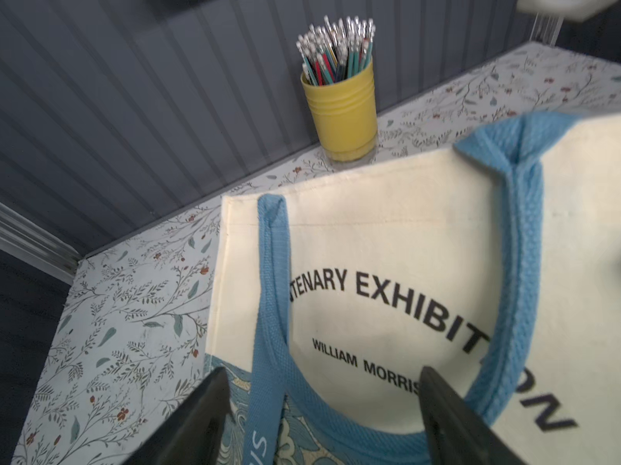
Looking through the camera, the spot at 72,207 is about 21 inches away.
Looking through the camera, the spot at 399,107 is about 22 inches away.
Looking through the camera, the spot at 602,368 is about 3 inches away.
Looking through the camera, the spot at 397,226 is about 4 inches away.
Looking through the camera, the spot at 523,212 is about 3 inches away.
